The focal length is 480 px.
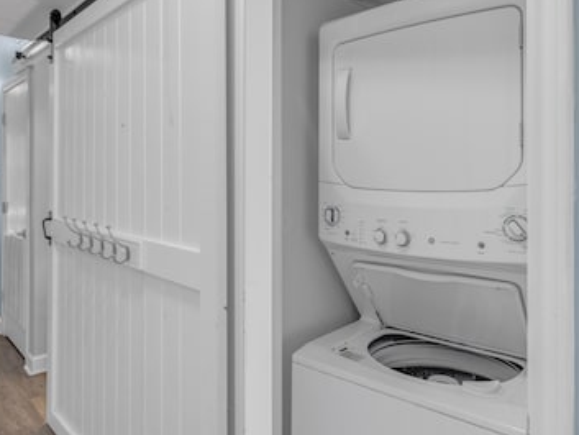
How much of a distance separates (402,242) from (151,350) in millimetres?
1010

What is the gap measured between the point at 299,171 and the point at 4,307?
354 centimetres

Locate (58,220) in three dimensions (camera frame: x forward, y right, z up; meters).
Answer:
(2.46, -1.18, -0.01)

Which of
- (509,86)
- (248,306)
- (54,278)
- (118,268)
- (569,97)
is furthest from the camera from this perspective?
(54,278)

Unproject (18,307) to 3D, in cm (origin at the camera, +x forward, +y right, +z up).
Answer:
(369, -205, -67)

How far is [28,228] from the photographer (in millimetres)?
3290

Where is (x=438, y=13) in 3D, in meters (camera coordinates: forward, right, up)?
(1.10, 0.35, 0.49)

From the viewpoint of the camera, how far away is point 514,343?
1.30m

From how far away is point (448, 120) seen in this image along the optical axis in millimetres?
1107

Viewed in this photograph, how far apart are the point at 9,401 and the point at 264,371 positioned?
3042mm

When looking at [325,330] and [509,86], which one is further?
[325,330]

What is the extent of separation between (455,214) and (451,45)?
39 cm

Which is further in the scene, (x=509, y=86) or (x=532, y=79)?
(x=509, y=86)

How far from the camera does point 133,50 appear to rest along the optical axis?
1728 millimetres

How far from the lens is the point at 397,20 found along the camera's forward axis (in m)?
1.19

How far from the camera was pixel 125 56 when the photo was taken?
1.79 meters

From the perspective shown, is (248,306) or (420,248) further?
(420,248)

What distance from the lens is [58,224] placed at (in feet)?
8.05

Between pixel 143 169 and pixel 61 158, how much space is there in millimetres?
1016

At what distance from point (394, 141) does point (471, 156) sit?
210 millimetres

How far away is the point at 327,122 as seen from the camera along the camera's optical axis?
138 cm

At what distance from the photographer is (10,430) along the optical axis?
2.63 meters

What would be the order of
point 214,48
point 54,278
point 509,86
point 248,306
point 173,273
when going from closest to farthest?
point 248,306 → point 509,86 → point 214,48 → point 173,273 → point 54,278
